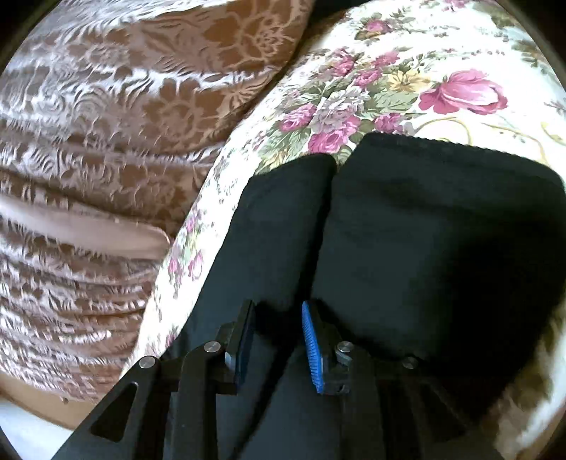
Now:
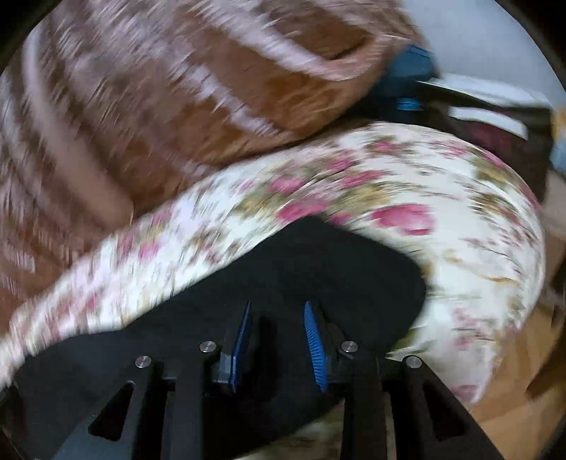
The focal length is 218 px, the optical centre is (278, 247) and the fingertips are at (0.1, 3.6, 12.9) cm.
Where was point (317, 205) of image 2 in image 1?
[348, 117]
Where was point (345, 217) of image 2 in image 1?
[394, 117]
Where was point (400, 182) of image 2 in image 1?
[423, 53]
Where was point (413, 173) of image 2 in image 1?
[430, 39]
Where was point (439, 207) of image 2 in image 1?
[490, 68]
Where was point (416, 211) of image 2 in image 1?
[469, 79]
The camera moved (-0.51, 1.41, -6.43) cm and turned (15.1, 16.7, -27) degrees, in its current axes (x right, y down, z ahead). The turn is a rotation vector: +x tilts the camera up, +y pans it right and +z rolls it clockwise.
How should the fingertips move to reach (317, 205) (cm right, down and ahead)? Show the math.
Match in image 1: (348, 117)
Lens distortion: too large to triangulate
Estimated depth ≈ 27.7 cm
Right of the camera ≈ 5.1 cm
Down from the camera ≈ -5.5 cm
Offset = (right, down, depth) − fingertips = (5.1, -5.5, 27.7) − (0.1, 3.6, 12.9) = (5.0, -9.1, 14.8) cm
Between the fingers? no
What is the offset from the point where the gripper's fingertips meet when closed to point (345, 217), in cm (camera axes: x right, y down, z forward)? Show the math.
Match in image 1: (394, 117)
Lens distortion: too large to triangulate
Estimated depth ≈ 23.3 cm
Right of the camera ≈ 7.4 cm
Down from the camera ≈ -3.3 cm
Offset = (right, down, depth) − fingertips = (7.4, -3.3, 23.3) − (0.1, 3.6, 12.9) = (7.3, -6.9, 10.4) cm
Between the fingers? no
